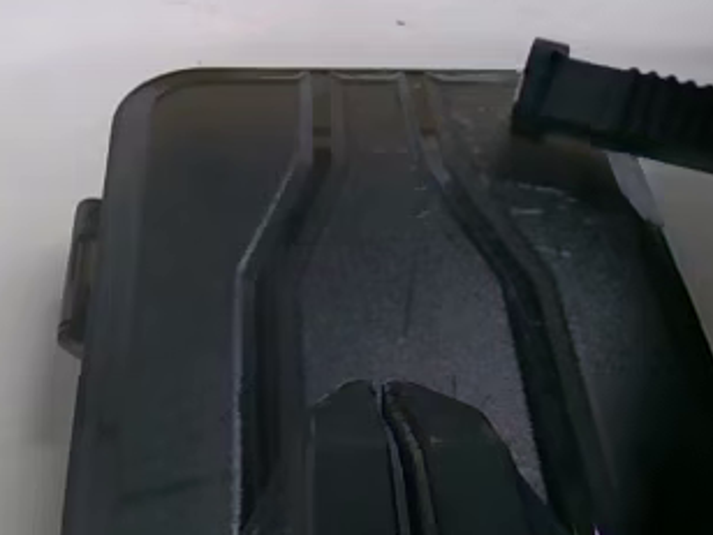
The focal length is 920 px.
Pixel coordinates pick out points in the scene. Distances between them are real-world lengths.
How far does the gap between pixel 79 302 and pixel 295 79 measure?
0.053m

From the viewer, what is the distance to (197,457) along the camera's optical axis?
3.85 inches

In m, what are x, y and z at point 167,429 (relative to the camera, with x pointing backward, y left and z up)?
(-0.100, 0.021, -0.018)

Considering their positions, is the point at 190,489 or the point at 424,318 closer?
the point at 190,489

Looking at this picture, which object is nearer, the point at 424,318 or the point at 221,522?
the point at 221,522

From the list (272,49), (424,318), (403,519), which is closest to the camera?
(403,519)

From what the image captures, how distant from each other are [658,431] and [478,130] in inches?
2.16

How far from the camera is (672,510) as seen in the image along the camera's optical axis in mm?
99

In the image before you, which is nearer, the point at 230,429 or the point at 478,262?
the point at 230,429

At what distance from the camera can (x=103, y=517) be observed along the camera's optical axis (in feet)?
0.301

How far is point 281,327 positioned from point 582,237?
4.3 centimetres

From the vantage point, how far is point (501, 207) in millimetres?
130

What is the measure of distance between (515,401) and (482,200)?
3.4 cm

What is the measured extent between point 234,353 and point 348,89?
0.056 metres

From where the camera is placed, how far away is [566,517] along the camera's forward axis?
0.099 meters

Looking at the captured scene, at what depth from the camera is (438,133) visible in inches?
5.57

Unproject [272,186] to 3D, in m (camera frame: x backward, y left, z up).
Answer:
(-0.131, 0.012, 0.011)

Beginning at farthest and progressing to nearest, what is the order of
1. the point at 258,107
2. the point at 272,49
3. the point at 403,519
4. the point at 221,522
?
the point at 272,49
the point at 258,107
the point at 221,522
the point at 403,519

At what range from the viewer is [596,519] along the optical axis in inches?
3.89

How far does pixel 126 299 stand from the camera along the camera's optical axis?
0.114 metres

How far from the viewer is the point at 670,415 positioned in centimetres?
10.8

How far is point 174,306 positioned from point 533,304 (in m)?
0.046

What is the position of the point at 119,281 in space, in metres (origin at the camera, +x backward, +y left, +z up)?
(-0.116, 0.031, -0.002)
